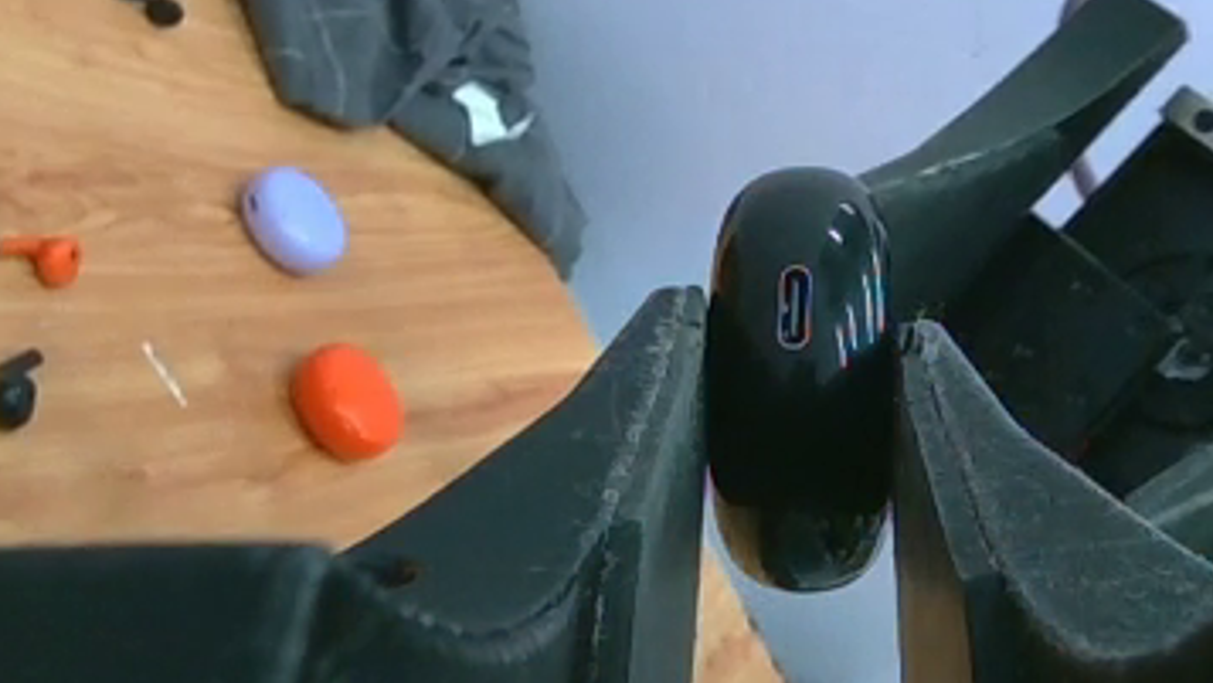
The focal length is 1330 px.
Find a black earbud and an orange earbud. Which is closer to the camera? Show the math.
Black earbud: at (796, 344), depth ~ 13.5 cm
Orange earbud: at (56, 259), depth ~ 43.2 cm
Comparison: 13.5 < 43.2
Closer: black earbud
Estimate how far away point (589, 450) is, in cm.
10.1
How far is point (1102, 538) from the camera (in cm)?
8.6
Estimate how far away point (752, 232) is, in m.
0.143
